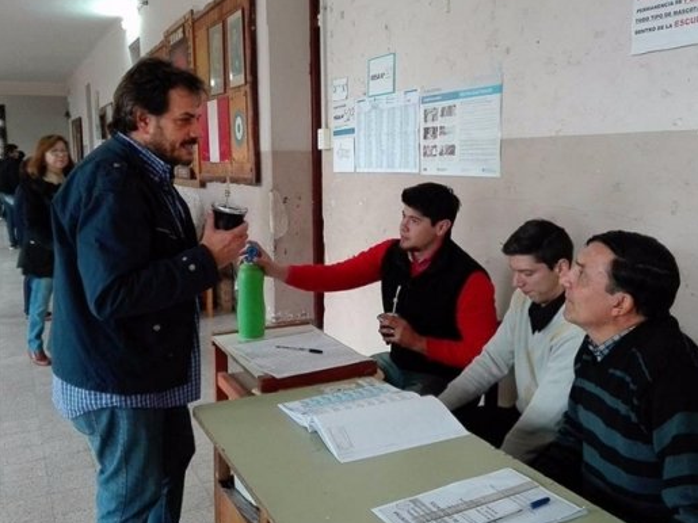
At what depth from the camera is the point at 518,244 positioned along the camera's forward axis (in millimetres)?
1689

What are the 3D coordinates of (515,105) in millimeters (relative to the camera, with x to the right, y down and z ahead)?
(523, -491, 2018)

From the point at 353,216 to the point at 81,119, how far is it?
9.07m

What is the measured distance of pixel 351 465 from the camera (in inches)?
43.0

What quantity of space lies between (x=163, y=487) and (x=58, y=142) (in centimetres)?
258

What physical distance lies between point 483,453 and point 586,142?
1007mm

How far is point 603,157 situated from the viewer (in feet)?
5.66

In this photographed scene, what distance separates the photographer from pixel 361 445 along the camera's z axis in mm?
1146

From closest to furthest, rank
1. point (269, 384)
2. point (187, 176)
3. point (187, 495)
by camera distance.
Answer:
1. point (269, 384)
2. point (187, 495)
3. point (187, 176)

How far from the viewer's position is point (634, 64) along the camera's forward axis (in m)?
1.62

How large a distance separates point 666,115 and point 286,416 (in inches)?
44.9

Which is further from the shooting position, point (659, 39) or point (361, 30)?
point (361, 30)

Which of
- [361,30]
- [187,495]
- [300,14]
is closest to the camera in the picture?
[187,495]

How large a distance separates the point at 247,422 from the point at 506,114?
1317 mm

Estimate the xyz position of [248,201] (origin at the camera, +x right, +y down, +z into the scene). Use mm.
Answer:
(-634, -381, 4044)

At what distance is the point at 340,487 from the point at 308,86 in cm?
286

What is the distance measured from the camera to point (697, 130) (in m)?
1.48

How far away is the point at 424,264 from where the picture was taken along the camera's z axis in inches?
81.8

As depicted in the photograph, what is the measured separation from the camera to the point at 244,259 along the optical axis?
6.24 feet

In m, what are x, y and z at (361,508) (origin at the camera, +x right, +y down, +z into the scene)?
(0.02, 0.37, 0.96)

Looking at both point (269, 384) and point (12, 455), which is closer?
point (269, 384)

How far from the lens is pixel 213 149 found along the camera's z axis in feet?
14.8

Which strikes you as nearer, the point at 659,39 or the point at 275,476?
the point at 275,476
